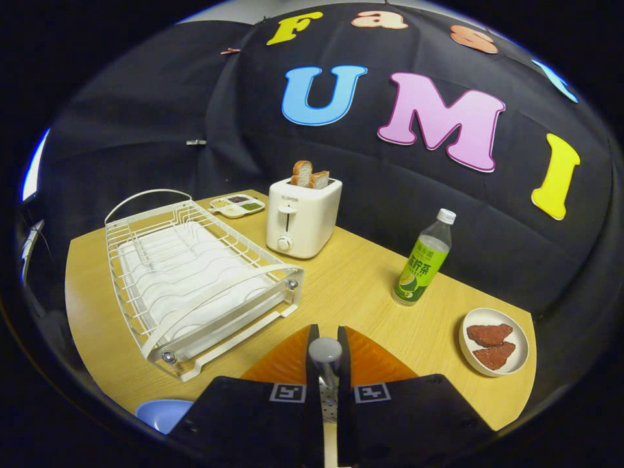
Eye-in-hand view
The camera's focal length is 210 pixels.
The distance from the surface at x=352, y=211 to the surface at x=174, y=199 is 35.2 in.
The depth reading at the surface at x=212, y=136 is 34.6 in.
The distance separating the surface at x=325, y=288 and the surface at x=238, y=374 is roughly 9.4 in.
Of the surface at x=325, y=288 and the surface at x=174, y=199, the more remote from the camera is the surface at x=174, y=199.
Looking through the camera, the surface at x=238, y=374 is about 7.9 in away.
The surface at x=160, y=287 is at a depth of 12.0 in.
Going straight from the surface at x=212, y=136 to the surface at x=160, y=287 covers 35.9 in.
